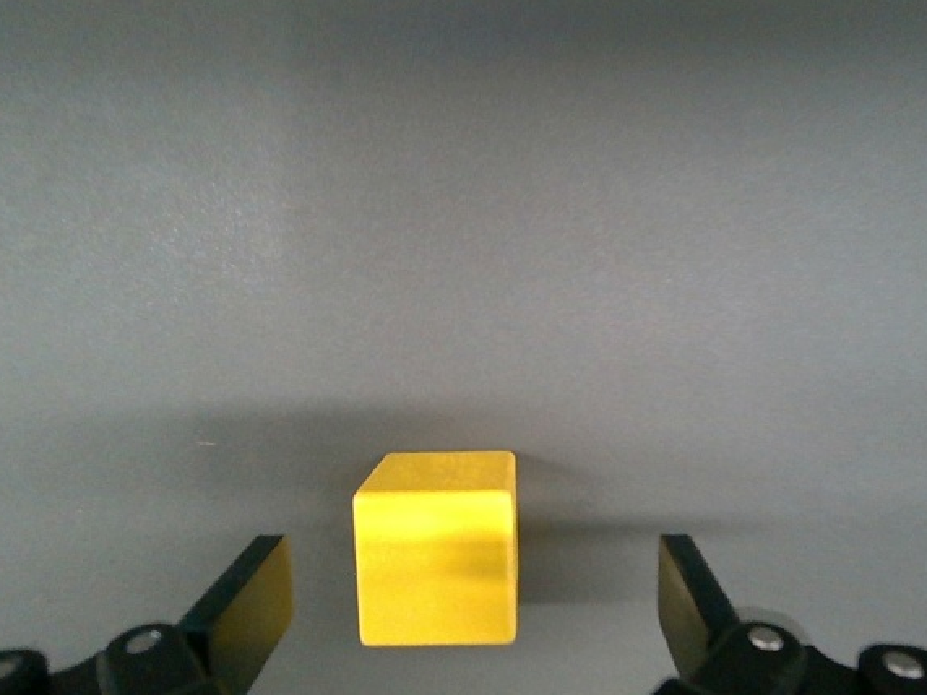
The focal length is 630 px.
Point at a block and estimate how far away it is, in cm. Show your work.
Position in the image: (435, 512)
Edges: (433, 453), (437, 643)
Size in the image = √((437 - 433)² + (643 - 453)²) = 190 px
Physical size ≈ 6.3 cm
Distance from the camera = focal length · physical size / size in the image = 630 · 6.3 / 190 = 20.9 cm
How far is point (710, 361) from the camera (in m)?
0.236
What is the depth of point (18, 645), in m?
0.244
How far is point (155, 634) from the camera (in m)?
0.108
